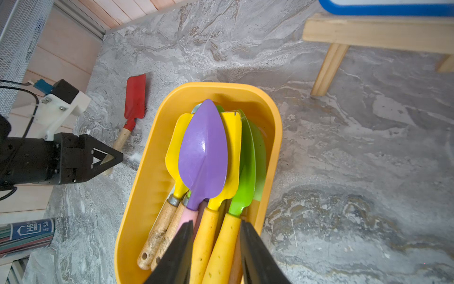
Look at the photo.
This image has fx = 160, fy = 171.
**Should the camera pan left to bring the red shovel to the centre of the shot?**
Yes.

**One statement says the red shovel is right of the image centre; another says it is left. Which should be rejected, the first or the second?**
The first.

**Reading the photo row by row from the bottom, which of the purple blade or the red shovel would you reach first?**
The purple blade.

